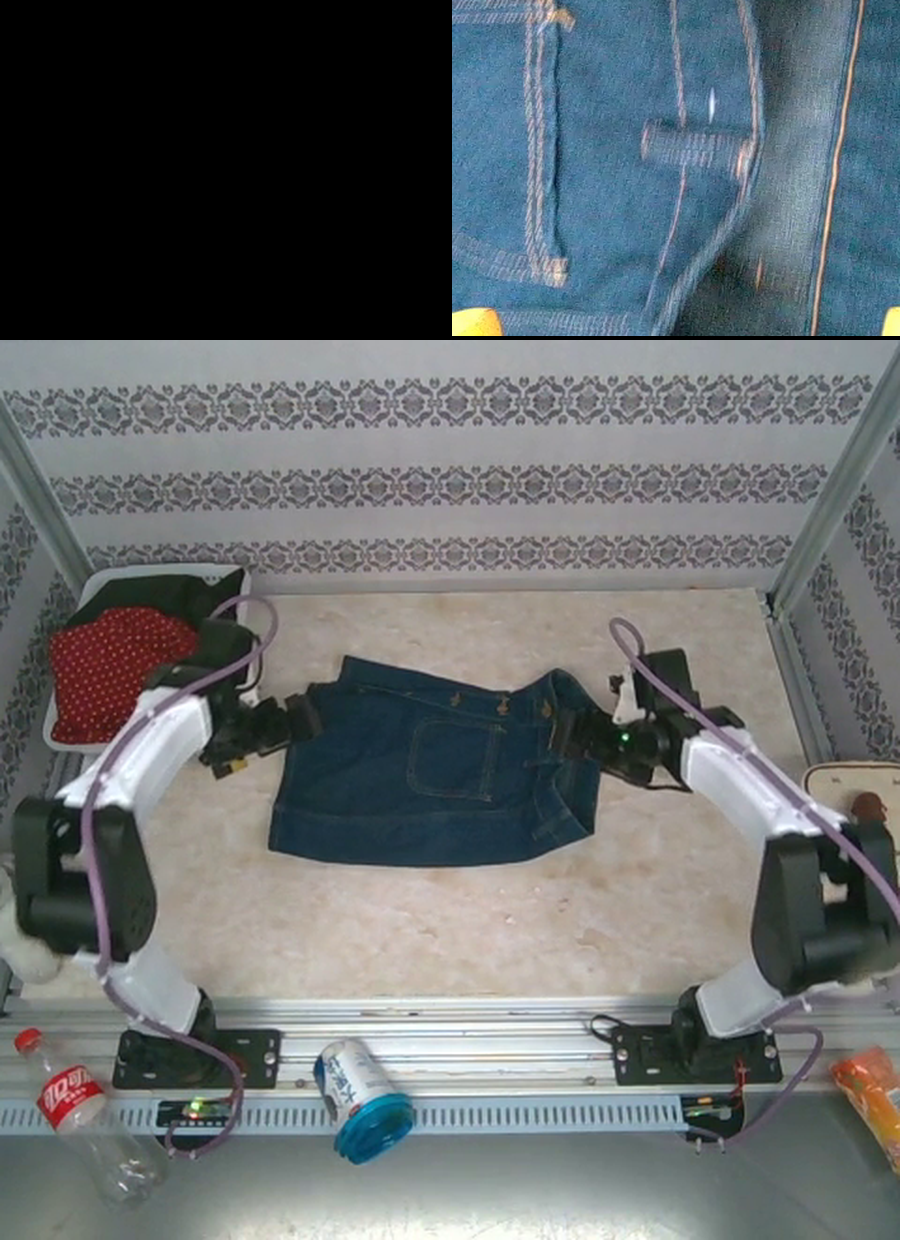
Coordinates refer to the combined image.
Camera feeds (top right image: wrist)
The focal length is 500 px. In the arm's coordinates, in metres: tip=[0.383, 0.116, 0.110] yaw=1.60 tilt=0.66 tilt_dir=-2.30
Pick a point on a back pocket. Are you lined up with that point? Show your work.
Back pocket: at (475, 140)
Where the gripper would land, going straight down: (823, 239)
Offset right in the image ≈ -0.181 m
Offset up in the image ≈ 0.035 m
Image right, in the arm's axes = (cos(yaw), sin(yaw)) = (cos(1.60), sin(1.60)) = (-0.029, 1.000)
Image up, in the arm's axes = (-sin(yaw), cos(yaw)) = (-1.000, -0.029)
Move = offset right × image right + offset up × image up = -0.181 × (-0.029, 1.000) + 0.035 × (-1.000, -0.029) = (-0.030, -0.182) m
New position = tip + move = (0.383, 0.116) + (-0.030, -0.182) = (0.353, -0.066) m
Length of the move = √((-0.030)² + (-0.182)²) = 0.184 m
Lined up (within 0.02 m)? 0.184 ≥ 0.02, so no
